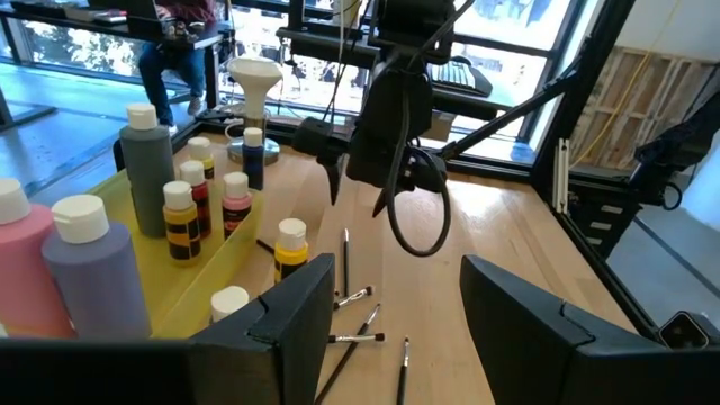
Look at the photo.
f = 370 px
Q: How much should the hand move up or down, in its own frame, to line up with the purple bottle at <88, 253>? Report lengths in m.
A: down by 0.055 metres
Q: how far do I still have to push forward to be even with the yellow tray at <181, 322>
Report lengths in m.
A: 0.163 metres
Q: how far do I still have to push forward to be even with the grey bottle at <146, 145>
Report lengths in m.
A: 0.299 metres
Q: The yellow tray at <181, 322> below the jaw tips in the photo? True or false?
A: true
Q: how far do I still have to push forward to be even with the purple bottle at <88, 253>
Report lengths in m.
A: 0.115 metres
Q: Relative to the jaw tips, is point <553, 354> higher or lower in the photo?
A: lower
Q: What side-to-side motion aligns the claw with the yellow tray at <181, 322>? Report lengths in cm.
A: left by 16.8 centimetres
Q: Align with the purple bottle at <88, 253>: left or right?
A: left
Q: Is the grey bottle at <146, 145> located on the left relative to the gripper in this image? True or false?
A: true
